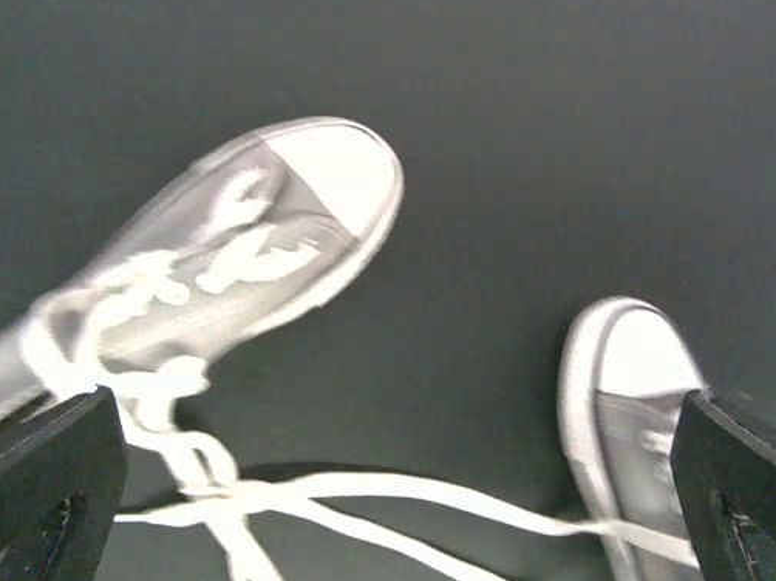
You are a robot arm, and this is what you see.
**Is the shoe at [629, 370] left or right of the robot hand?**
Hmm, right.

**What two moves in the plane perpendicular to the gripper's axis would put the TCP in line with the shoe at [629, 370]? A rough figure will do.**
Shift 12 cm right and 14 cm down.

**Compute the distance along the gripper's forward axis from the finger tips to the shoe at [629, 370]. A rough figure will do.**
Something like 19 cm.

